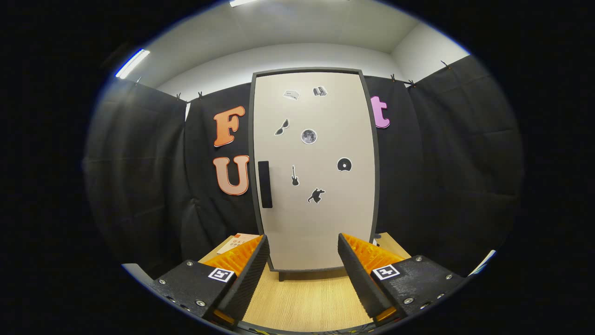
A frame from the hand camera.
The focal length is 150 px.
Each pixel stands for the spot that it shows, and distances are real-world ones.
Calculate the distance from the spot at pixel x=206, y=162 to the spot at pixel x=396, y=117.
1548 mm.

Find the distance between the spot at pixel x=206, y=162 and the camera.
1089 mm.

i need the depth for the spot at pixel x=396, y=117
886 mm.

distance camera the spot at pixel x=241, y=206
1069 mm.

In three-dimensional space, how far apart are the spot at pixel x=219, y=140 and the spot at pixel x=241, y=206?
623 mm.

Is the distance from the camera to the spot at pixel x=282, y=256 greater than the distance to the spot at pixel x=219, y=140? (Y/N)
N.

Please give distance of the spot at pixel x=282, y=256 from the spot at pixel x=189, y=157.
1232 mm.

Less than 490 mm between the lens and the spot at pixel x=228, y=69? (Y/N)
N.

